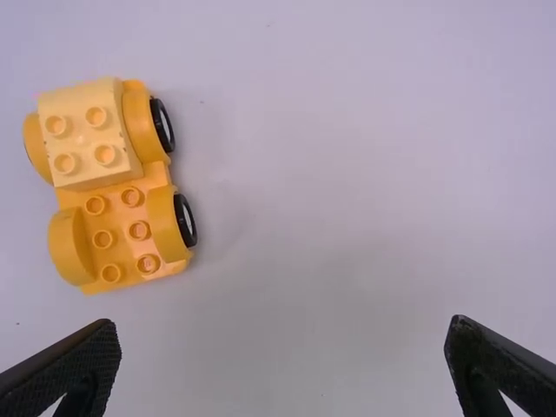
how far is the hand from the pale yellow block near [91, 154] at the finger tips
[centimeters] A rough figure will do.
11
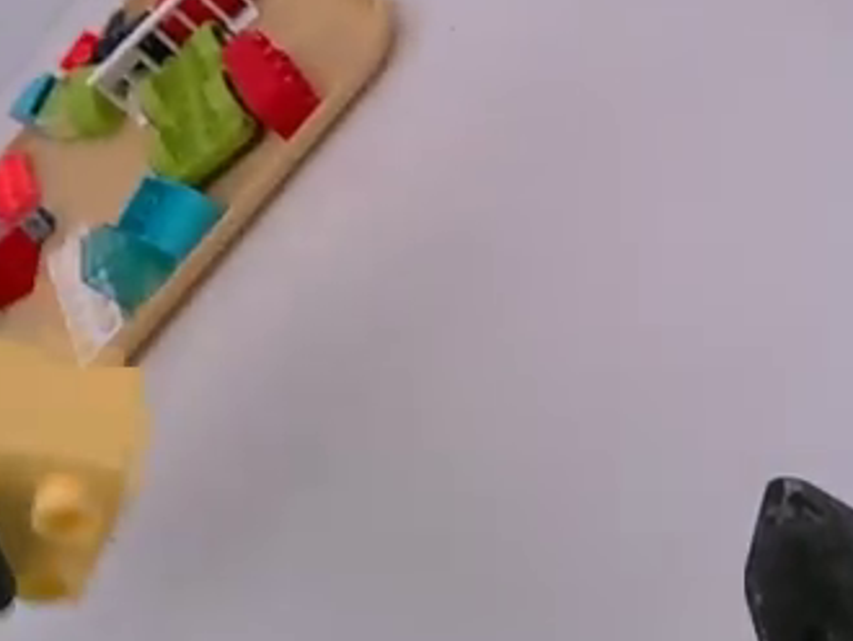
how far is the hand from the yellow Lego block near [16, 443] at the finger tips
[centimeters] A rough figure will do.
5
